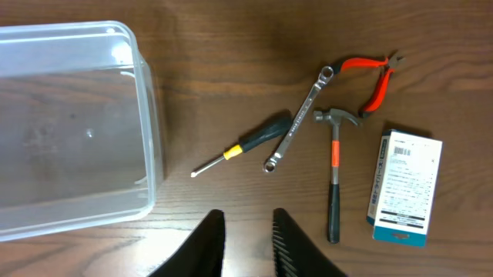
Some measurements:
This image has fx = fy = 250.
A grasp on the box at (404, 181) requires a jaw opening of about 8 cm.
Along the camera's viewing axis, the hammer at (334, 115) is 34 cm out.
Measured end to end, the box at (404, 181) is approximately 15 cm.
